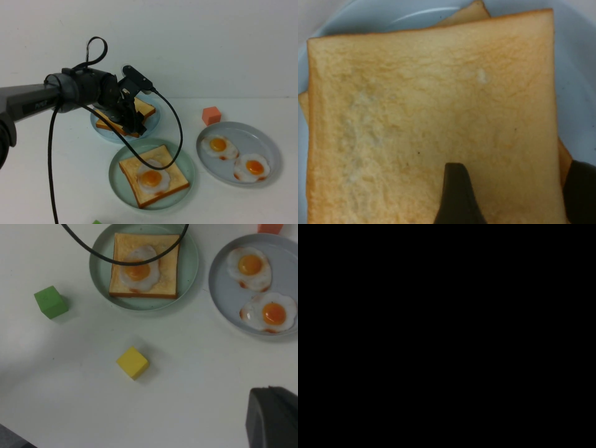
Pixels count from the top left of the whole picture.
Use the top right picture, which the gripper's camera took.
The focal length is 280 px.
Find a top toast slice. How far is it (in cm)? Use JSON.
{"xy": [424, 108], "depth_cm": 12.8}
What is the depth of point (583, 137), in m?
0.142
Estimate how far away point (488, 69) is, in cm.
12.5
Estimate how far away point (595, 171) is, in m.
0.104
